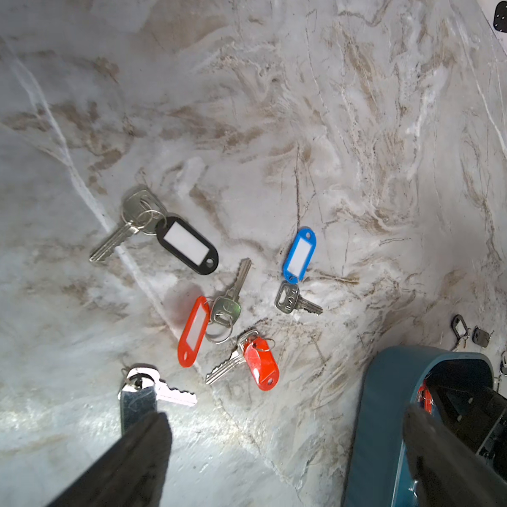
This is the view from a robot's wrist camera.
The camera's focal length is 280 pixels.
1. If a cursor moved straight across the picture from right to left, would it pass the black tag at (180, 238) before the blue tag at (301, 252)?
no
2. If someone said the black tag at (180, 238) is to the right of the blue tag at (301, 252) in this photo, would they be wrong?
yes
